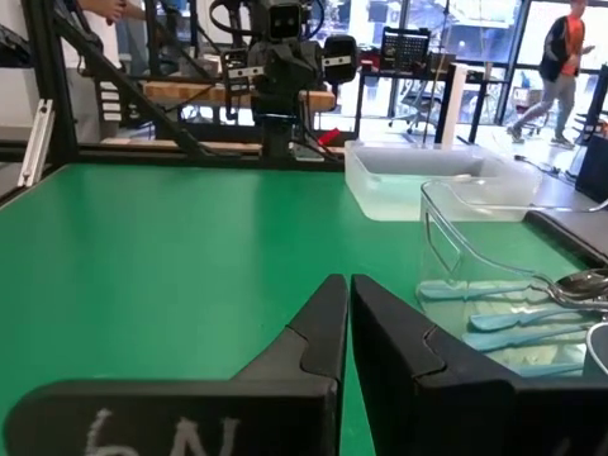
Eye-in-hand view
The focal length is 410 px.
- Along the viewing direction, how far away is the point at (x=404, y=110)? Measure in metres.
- Close to 3.46 m.
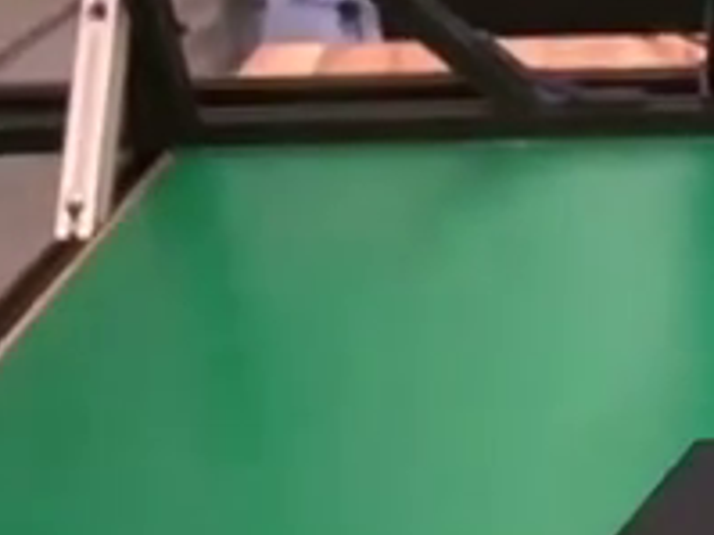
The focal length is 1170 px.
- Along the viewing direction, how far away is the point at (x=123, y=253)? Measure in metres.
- Close to 0.64 m.
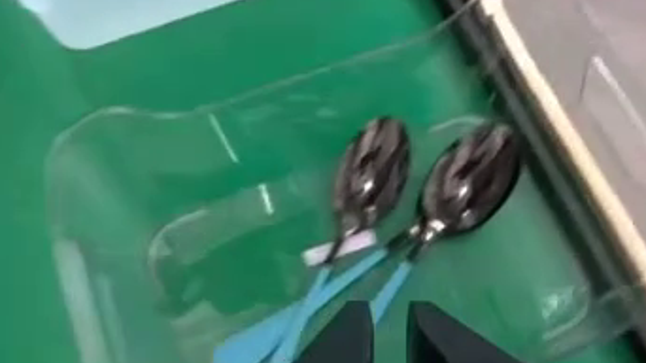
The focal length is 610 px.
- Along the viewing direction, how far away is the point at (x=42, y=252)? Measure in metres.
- Close to 0.35 m.
